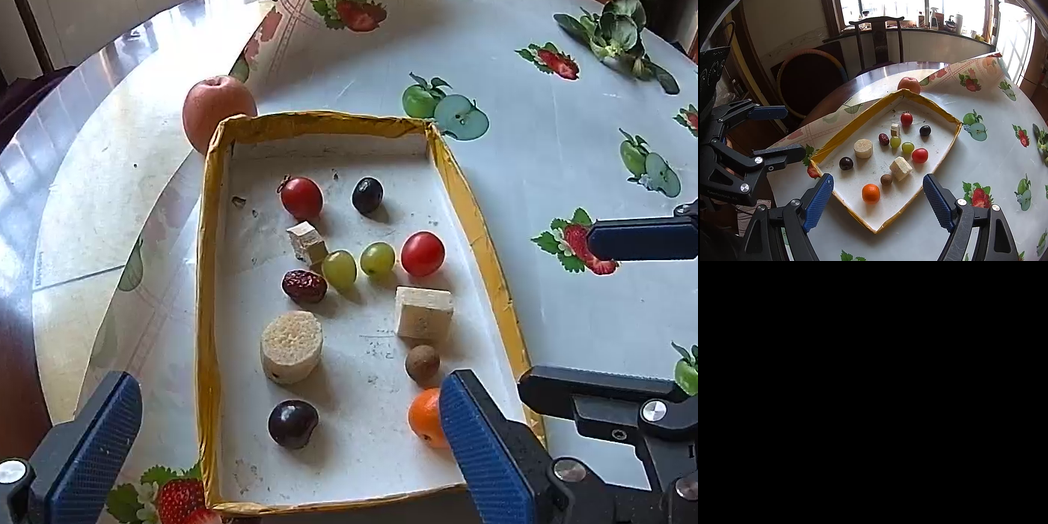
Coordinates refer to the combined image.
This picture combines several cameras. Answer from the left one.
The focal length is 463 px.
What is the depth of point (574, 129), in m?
0.42
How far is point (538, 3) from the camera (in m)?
0.52
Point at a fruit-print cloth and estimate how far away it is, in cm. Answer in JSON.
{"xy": [538, 136], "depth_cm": 41.5}
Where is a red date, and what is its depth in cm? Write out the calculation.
Position in the image: (303, 286)
Endpoints: (281, 287), (326, 287)
Apparent span = 326 - 281 = 45 px
Physical span ≈ 3.0 cm
Depth = focal length · physical span / apparent span = 463 · 3.0 / 45 = 30.9 cm
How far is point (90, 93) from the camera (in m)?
0.56
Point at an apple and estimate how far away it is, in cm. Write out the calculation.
Position in the image: (217, 109)
Endpoints: (185, 131), (244, 85)
Apparent span = √((244 - 185)² + (131 - 85)²) = 75 px
Physical span ≈ 6.6 cm
Depth = focal length · physical span / apparent span = 463 · 6.6 / 75 = 40.7 cm
